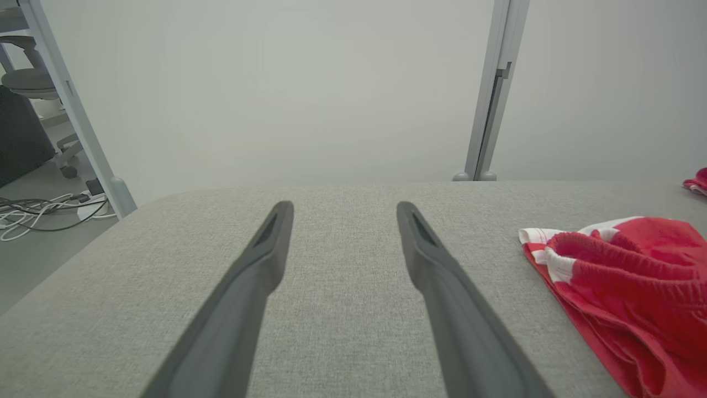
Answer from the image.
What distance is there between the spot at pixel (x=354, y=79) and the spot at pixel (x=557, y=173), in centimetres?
~58.1 centimetres
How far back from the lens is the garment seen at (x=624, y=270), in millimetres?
~183 millimetres
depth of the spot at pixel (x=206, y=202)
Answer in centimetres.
~40.7 centimetres
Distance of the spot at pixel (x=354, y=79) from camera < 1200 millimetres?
Yes
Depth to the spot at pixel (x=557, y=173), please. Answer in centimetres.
~70.6 centimetres
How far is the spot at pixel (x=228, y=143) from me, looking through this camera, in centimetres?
~72.2 centimetres
